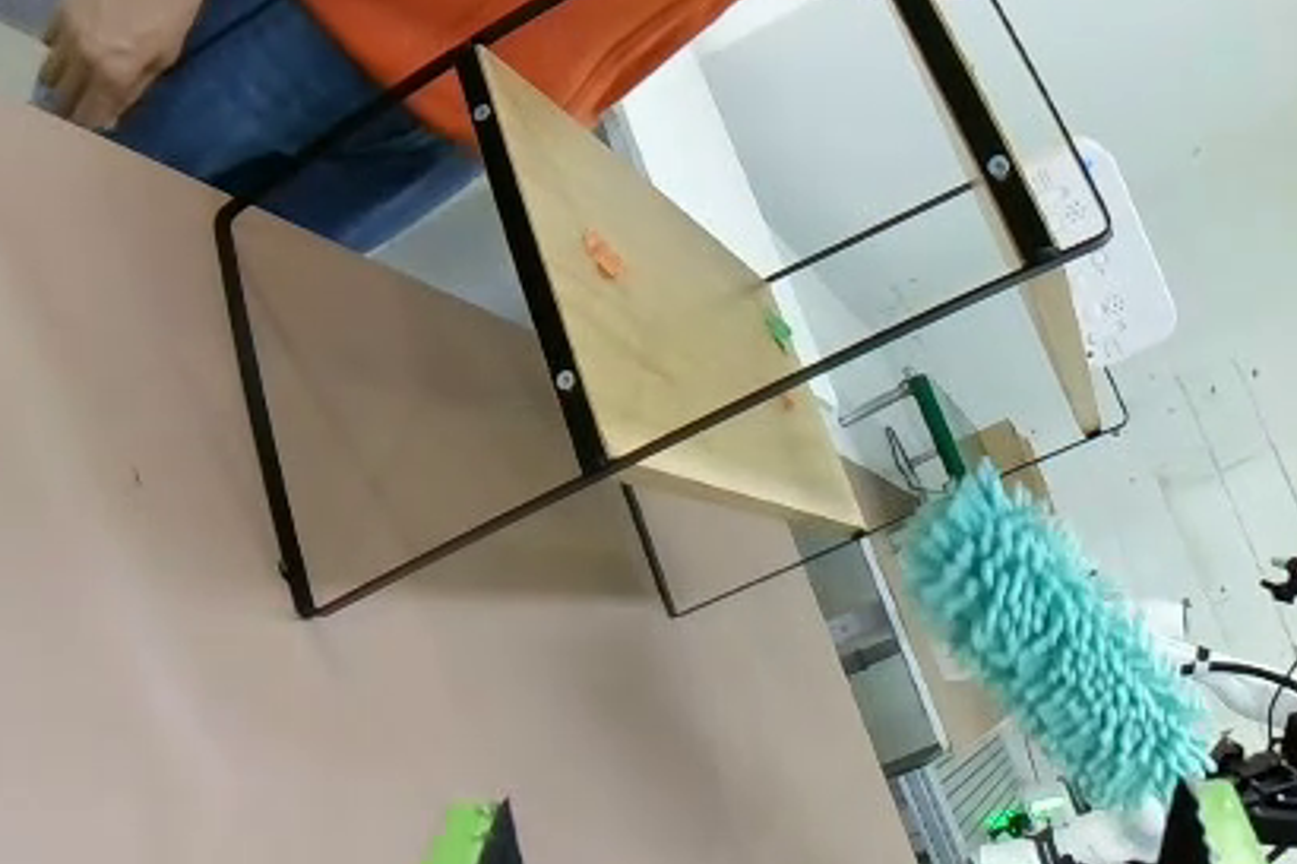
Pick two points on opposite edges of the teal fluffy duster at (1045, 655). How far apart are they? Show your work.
Actual size ≈ 9.0 cm
Edge pixels: (999, 694), (1111, 601)
Size in the image = √((1111 − 999)² + (694 − 601)²) = 146 px
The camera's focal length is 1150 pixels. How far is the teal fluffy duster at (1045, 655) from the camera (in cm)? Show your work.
Distance = focal length × actual size / size in the image = 1150 × 9.0 / 146 = 70.9 cm
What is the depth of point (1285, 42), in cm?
298.5
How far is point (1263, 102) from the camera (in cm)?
335.4
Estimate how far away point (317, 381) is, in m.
0.54
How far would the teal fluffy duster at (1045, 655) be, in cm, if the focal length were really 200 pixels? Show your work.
Distance = focal length × actual size / size in the image = 200 × 9.0 / 146 = 12.3 cm
